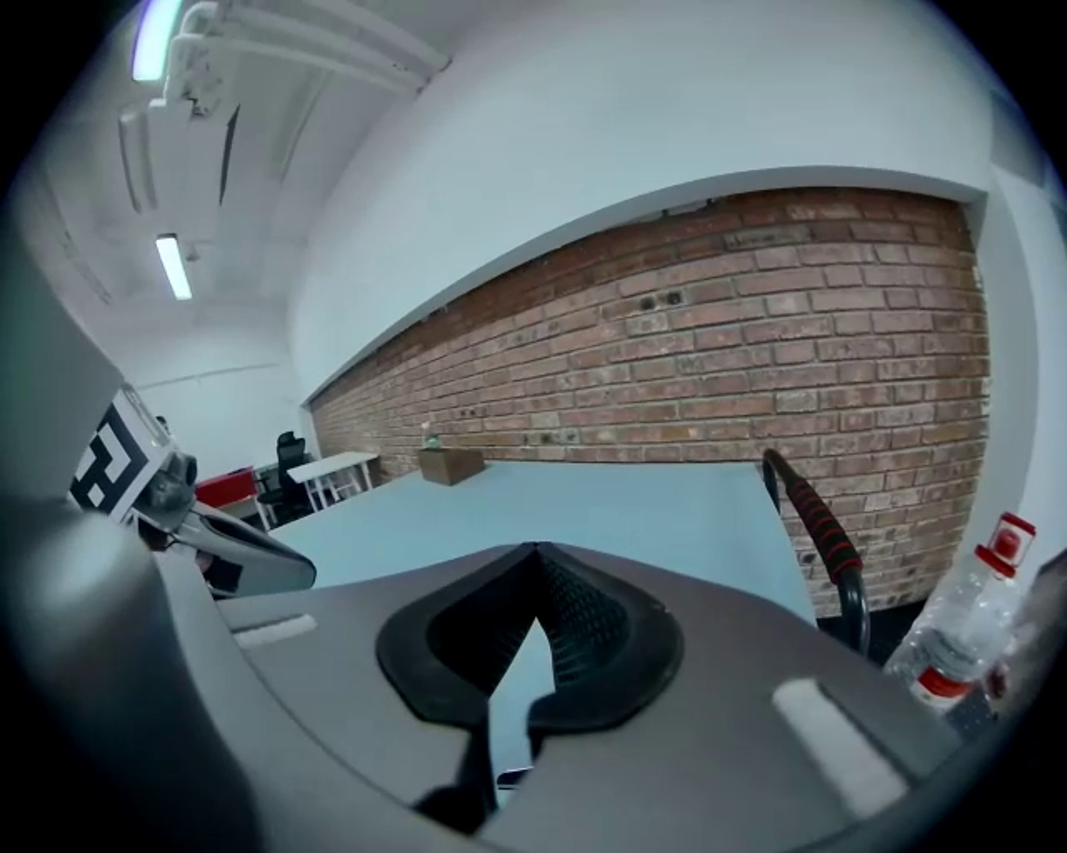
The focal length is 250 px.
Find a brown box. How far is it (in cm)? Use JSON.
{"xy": [445, 467], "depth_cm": 77.1}
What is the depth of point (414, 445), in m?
1.355
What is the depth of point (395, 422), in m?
1.429
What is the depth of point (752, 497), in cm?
39.2
